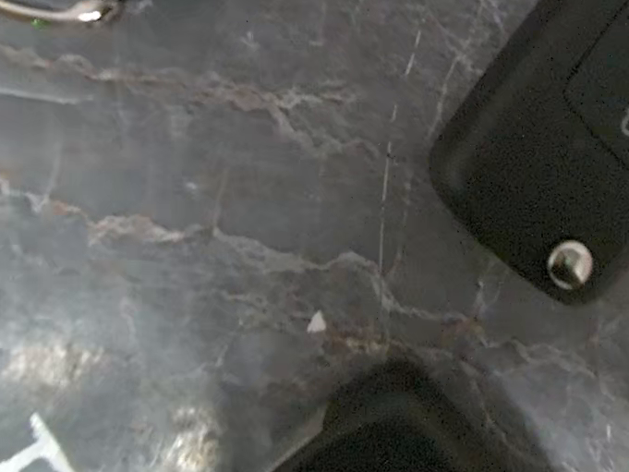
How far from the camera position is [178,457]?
113 millimetres

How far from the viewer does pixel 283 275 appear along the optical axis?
10.4 cm

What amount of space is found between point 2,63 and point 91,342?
0.041 meters

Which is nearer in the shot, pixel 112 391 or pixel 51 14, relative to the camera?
pixel 51 14

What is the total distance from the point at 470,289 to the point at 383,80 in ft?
0.114

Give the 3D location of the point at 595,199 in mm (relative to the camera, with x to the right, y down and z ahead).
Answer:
(38, -5, 78)

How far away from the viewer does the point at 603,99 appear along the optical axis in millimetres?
75

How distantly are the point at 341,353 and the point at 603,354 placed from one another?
44mm

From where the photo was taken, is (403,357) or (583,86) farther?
(403,357)

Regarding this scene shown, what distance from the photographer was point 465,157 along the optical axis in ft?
0.263

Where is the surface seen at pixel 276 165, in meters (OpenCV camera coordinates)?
(-0.005, -0.010, 0.099)

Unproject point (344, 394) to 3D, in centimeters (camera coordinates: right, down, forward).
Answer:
(0.6, 2.2, 9.9)

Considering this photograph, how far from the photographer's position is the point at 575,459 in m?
0.105

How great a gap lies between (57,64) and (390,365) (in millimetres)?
65

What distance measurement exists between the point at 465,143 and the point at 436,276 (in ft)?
0.088

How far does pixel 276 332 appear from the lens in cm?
10.6

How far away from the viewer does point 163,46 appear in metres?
0.097

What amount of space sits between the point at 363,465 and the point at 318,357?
0.76 inches

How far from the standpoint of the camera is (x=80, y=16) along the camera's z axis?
0.089 metres

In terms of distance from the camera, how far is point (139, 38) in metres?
0.098
